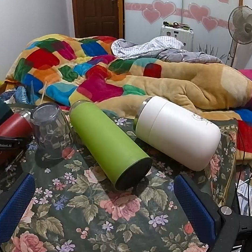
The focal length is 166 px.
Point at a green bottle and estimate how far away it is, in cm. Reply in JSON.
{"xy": [110, 144], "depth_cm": 23.5}
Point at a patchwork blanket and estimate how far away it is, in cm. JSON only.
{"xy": [108, 75], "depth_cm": 67.5}
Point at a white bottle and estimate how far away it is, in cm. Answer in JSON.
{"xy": [177, 131], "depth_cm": 22.7}
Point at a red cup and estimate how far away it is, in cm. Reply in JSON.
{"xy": [11, 126], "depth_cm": 28.9}
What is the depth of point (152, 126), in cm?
24.9
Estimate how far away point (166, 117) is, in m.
0.24
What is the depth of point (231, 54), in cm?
126.0
